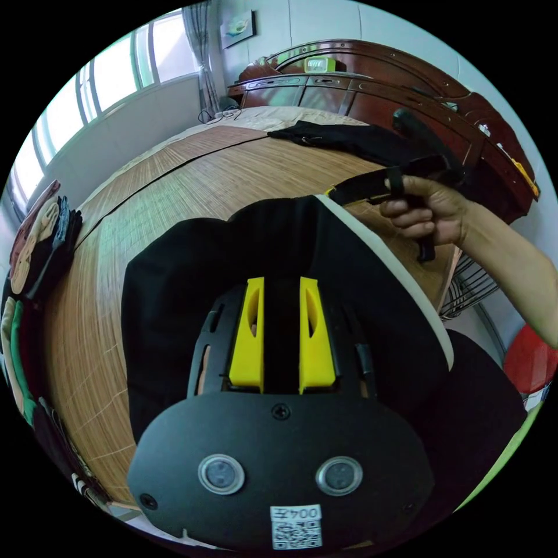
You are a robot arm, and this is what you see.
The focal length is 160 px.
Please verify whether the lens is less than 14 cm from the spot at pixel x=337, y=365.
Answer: yes
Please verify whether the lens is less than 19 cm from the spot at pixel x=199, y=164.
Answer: no
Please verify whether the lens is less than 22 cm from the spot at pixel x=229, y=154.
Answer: no
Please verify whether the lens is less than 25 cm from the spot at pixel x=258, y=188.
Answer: no
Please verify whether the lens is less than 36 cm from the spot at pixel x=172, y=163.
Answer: no
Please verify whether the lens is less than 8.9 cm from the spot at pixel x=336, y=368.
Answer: yes
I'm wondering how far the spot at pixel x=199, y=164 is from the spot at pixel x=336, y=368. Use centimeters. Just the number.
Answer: 64.6
